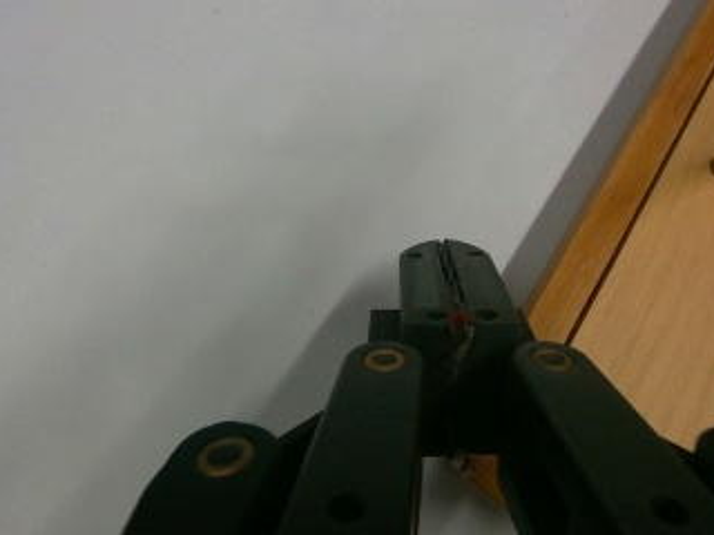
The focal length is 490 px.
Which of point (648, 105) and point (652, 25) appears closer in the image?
point (648, 105)

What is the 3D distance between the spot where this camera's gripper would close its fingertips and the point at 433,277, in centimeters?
2.8

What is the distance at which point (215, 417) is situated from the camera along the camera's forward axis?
0.113 metres

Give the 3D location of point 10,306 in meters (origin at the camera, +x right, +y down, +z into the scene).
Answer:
(-0.084, 0.010, 0.124)

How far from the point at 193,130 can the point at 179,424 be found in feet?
0.256

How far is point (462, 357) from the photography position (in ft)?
0.243

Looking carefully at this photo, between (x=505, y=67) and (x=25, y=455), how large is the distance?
0.157m

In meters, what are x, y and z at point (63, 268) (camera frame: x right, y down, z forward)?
(-0.073, 0.000, 0.127)

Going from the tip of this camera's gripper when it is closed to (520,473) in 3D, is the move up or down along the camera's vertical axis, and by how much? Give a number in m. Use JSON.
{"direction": "down", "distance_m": 0.023}

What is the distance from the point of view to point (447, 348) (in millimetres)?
74

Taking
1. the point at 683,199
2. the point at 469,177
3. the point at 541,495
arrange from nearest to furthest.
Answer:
the point at 541,495 < the point at 683,199 < the point at 469,177

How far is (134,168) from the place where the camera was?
135 mm

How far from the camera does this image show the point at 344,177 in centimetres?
13.1

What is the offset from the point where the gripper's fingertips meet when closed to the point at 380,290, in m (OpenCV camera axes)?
(-0.013, -0.002, 0.007)

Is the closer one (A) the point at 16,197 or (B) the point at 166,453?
(B) the point at 166,453

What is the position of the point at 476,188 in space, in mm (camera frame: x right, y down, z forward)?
(32, -21, 127)

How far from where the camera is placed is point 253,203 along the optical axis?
129mm

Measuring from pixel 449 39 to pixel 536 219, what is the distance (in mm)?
63

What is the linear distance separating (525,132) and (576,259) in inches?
1.98

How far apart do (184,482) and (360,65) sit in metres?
0.122

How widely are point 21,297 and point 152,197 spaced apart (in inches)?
1.54

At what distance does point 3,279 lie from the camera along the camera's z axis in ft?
0.416

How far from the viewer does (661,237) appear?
0.098m

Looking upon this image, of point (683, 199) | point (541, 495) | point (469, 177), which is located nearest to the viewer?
point (541, 495)

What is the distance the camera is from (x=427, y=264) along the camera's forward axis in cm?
9.0

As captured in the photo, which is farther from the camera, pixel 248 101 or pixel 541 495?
pixel 248 101

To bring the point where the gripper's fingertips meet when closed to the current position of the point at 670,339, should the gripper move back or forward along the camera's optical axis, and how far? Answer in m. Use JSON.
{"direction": "back", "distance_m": 0.021}
